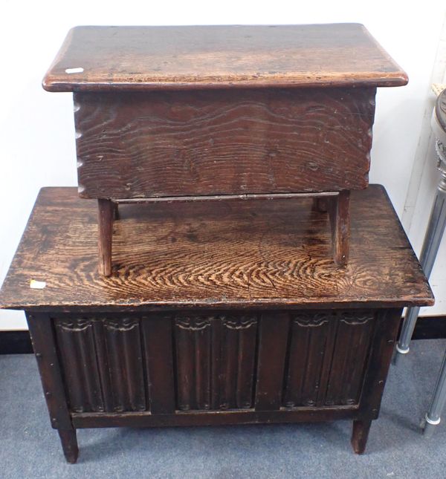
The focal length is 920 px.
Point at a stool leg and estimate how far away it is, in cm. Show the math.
Position in the image: (105, 235)
Edge pixels: (105, 200), (105, 275)
Span in the image = 275 − 200 = 75 px
Real span ≈ 13.2 cm
Depth = focal length × real span ÷ span in the image = 920 × 13.2 ÷ 75 = 161.9 cm
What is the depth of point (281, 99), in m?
1.451
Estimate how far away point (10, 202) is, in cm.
194.2
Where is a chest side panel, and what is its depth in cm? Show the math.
Position in the image: (224, 141)
Edge pixels: (76, 145), (371, 137)
Span in the image = √((371 − 76)² + (145 − 137)²) = 295 px
Real span ≈ 47.7 cm
Depth = focal length × real span ÷ span in the image = 920 × 47.7 ÷ 295 = 148.8 cm
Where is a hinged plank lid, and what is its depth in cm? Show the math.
Position in the image: (218, 56)
Edge pixels: (55, 59), (388, 56)
Span in the image = √((388 − 55)² + (59 − 56)²) = 333 px
Real span ≈ 54.0 cm
Depth = focal length × real span ÷ span in the image = 920 × 54.0 ÷ 333 = 149.2 cm
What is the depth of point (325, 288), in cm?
161.2
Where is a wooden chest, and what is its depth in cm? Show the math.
Position in the image: (221, 113)
Edge pixels: (49, 89), (406, 80)
Span in the image = √((406 − 49)² + (89 − 80)²) = 357 px
Real span ≈ 57.8 cm
Depth = focal length × real span ÷ span in the image = 920 × 57.8 ÷ 357 = 149.0 cm
